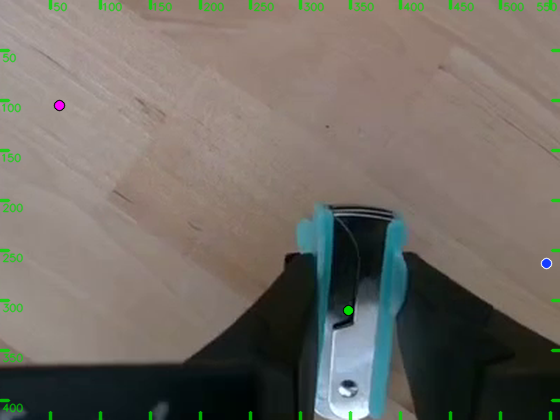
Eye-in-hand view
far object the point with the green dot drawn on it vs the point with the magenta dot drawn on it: point with the magenta dot drawn on it
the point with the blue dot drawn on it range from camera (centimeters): 12.6
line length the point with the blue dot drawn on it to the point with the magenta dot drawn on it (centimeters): 14.7
